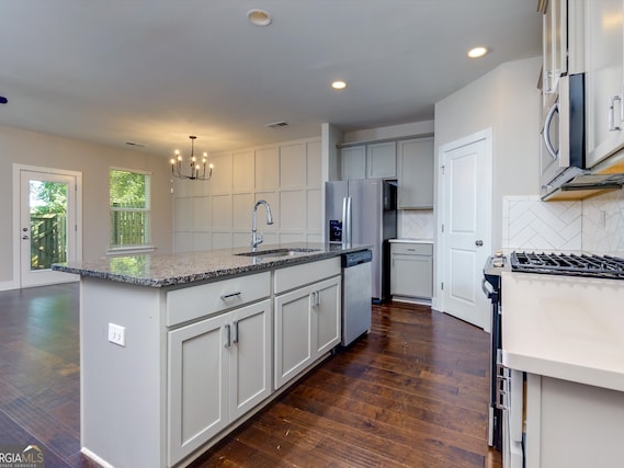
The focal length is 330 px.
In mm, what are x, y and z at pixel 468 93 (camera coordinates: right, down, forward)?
(1767, -1578, 3600)

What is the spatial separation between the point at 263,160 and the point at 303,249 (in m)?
4.03

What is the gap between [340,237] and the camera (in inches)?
194

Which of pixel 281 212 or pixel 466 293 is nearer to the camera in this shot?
pixel 466 293

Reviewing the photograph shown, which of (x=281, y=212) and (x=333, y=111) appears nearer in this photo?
(x=333, y=111)

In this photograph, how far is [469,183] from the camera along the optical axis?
360cm

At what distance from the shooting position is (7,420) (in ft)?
6.32

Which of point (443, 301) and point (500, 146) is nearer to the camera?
point (500, 146)

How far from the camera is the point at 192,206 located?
7.68 metres

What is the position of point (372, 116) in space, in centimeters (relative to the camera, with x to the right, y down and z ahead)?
(89, -172, 475)

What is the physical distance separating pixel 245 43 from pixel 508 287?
109 inches

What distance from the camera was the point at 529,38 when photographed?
8.77 feet

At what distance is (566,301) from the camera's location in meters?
1.07

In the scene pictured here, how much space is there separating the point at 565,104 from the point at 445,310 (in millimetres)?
3351

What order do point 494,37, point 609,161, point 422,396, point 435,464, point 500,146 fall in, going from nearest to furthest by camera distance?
point 609,161 → point 435,464 → point 422,396 → point 494,37 → point 500,146

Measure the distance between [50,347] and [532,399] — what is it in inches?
146

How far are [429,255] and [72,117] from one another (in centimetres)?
546

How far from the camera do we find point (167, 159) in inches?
306

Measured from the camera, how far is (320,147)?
19.0ft

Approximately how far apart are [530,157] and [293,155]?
3994 millimetres

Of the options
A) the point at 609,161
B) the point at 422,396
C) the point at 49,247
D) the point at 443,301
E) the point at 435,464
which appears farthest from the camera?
the point at 49,247

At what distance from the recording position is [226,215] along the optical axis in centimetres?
711

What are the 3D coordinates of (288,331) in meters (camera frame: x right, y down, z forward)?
(-0.15, 0.63, 2.13)
